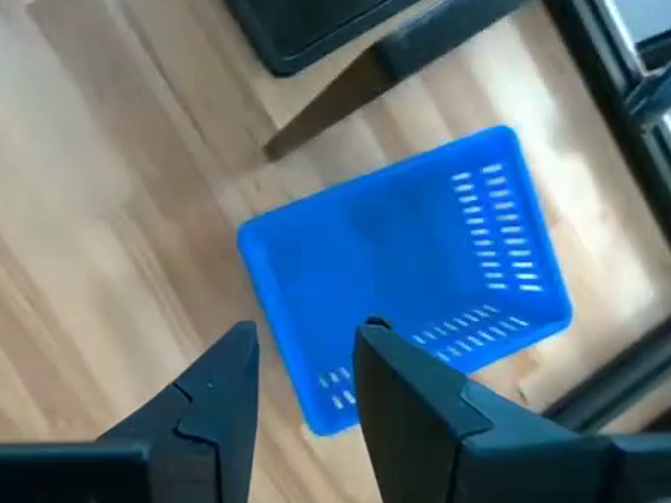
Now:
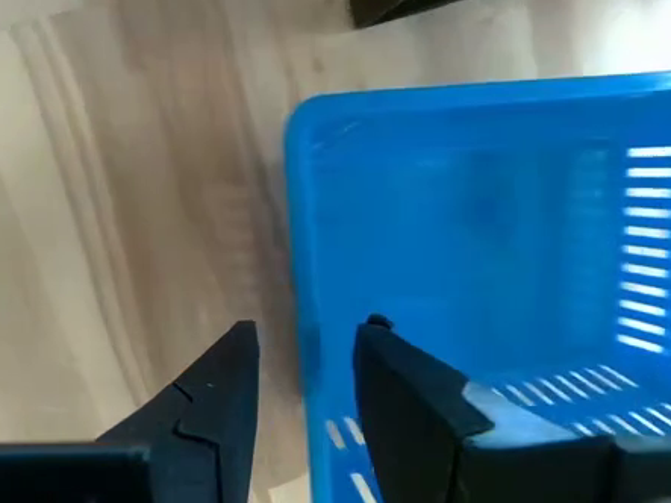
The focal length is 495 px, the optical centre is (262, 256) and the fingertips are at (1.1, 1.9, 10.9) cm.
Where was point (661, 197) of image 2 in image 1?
[478, 204]
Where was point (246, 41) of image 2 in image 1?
[218, 188]
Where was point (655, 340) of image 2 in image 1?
[498, 280]
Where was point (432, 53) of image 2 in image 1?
[320, 164]
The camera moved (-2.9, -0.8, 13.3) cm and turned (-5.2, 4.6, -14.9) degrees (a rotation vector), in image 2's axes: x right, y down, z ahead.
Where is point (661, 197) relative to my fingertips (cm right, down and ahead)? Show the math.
Match in image 1: (478, 204)
Lens distortion: small
Without the rotation = (478, 204) rotated by (5.2, -4.6, 14.9) degrees = (446, 212)
Disparity in x = 446 - 661 = -215 px
Pixels from centre = 446 - 262 = 184 px
Depth = (focal length × move right - pixels from centre × move ahead) / disparity = (495 × (-2.9) - 184 × 13.3) / (-215) = (-1435.5 - 2447.2) / (-215) = -3882.7 / (-215) = 18.1 cm
Right of the camera ≈ 14.8 cm
Down from the camera ≈ -2.2 cm
Offset = (right, down, depth) - fingertips = (14.8, -2.2, 18.1) - (1.1, 1.9, 10.9) = (13.7, -4.1, 7.2) cm
Between the fingers? no
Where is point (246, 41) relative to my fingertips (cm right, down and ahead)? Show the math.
Match in image 1: (218, 188)
Lens distortion: small
Without the rotation = (218, 188) rotated by (5.2, -4.6, 14.9) degrees = (202, 127)
Disparity in y = 127 - 41 = 86 px
Pixels from centre = 127 - 256 = -129 px
Depth = (focal length × move down - pixels from centre × move ahead) / disparity = (495 × (-0.8) - (-129) × 13.3) / 86 = (-396 - (-1715.7)) / 86 = 1319.7 / 86 = 15.3 cm
Right of the camera = (x - centre x) × depth / focal length = (246 - 262) × 15.3 / 495 = -0.5 cm
Down from the camera = (y - centre y) × depth / focal length = (41 - 256) × 15.3 / 495 = -6.6 cm
Offset = (right, down, depth) - fingertips = (-0.5, -6.6, 15.3) - (1.1, 1.9, 10.9) = (-1.6, -8.5, 4.4) cm
Between the fingers? no
